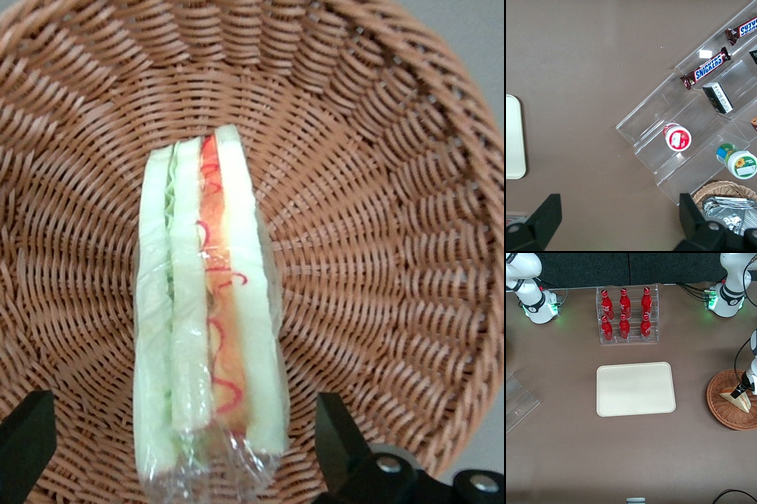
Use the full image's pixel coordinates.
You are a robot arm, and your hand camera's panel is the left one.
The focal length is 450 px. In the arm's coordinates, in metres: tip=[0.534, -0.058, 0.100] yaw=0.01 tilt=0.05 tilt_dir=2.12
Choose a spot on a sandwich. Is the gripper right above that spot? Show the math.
Sandwich: at (189, 320)
Where the gripper would land: (189, 398)
Gap right in the image ≈ 0.001 m
Gap up in the image ≈ 0.032 m
Image right, in the arm's axes = (cos(yaw), sin(yaw)) = (cos(0.01), sin(0.01)) = (1.000, 0.010)
Image up, in the arm's axes = (-sin(yaw), cos(yaw)) = (-0.010, 1.000)
Move = gap right × image right + gap up × image up = 0.001 × (1.000, 0.010) + 0.032 × (-0.010, 1.000) = (0.001, 0.032) m
Goal = tip + move = (0.534, -0.058) + (0.001, 0.032) = (0.535, -0.026) m
Distance to move = √(0.001² + 0.032²) = 0.032 m
Lined up (within 0.02 m)? 0.032 ≥ 0.02, so no
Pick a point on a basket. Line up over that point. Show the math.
Basket: at (402, 262)
Where the gripper would land: (189, 398)
Gap right in the image ≈ 0.109 m
Gap up in the image ≈ 0.039 m
Image right, in the arm's axes = (cos(yaw), sin(yaw)) = (cos(0.01), sin(0.01)) = (1.000, 0.010)
Image up, in the arm's axes = (-sin(yaw), cos(yaw)) = (-0.010, 1.000)
Move = gap right × image right + gap up × image up = 0.109 × (1.000, 0.010) + 0.039 × (-0.010, 1.000) = (0.109, 0.040) m
Goal = tip + move = (0.534, -0.058) + (0.109, 0.040) = (0.643, -0.018) m
Distance to move = √(0.109² + 0.040²) = 0.116 m
Already lined up (within 0.02 m)? 0.116 ≥ 0.02, so no
